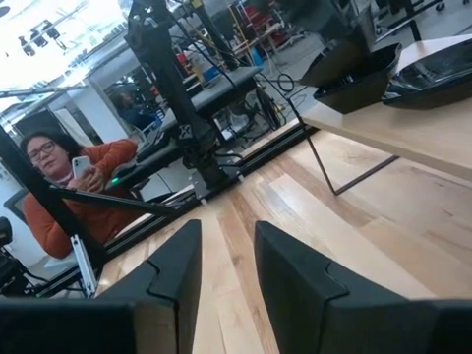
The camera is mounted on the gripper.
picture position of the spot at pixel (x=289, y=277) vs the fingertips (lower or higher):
lower
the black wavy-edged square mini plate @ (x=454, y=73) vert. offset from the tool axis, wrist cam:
4.5 cm up
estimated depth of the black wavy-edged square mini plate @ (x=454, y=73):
26.8 cm
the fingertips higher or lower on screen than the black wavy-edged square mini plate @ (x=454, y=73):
lower
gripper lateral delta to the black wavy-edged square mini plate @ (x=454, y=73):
20.6 cm to the right
